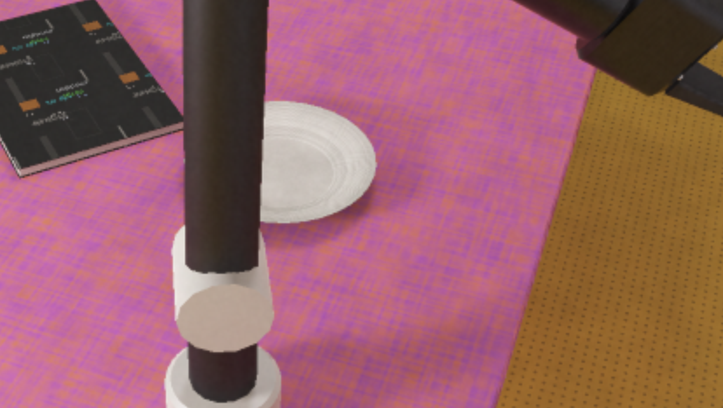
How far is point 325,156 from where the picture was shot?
1.17 metres

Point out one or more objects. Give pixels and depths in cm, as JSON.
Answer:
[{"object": "book", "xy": [61, 86], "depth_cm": 121.8}]

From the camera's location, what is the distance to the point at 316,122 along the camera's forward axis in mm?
1192

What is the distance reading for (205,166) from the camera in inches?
29.92

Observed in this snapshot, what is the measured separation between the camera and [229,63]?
2.326 feet

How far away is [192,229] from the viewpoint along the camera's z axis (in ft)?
2.63

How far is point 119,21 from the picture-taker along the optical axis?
1.33 m
